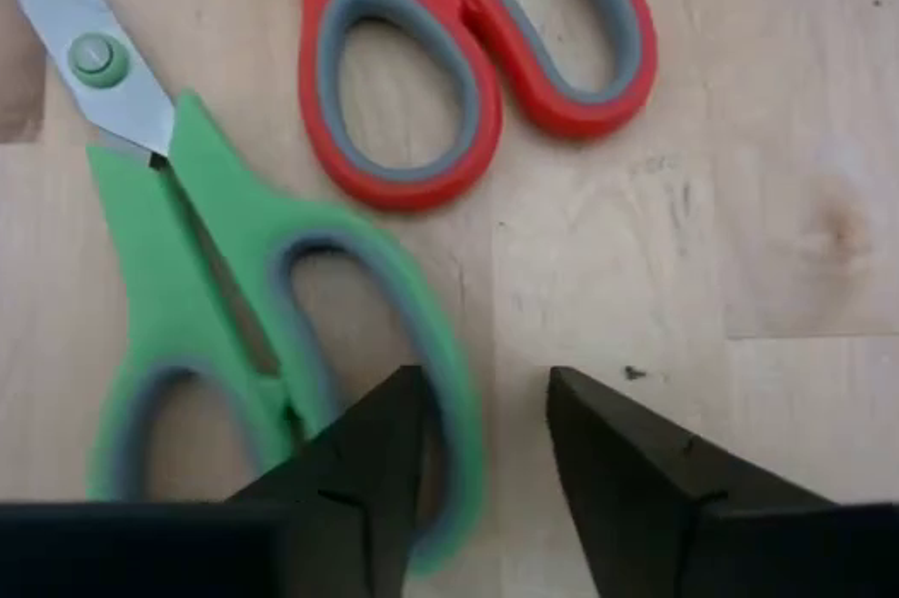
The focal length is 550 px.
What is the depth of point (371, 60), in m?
0.11
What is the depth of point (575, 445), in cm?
8.8
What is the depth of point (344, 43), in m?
0.11
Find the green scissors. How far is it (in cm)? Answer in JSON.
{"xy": [166, 168], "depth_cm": 10.2}
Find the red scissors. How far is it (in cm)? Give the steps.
Location: (455, 16)
Edges: (299, 97), (646, 97)
Size in pixels = 646 - 299 = 347 px
Real size ≈ 6.5 cm
Distance = focal length × real size / size in pixels = 550 × 6.5 / 347 = 10.3 cm
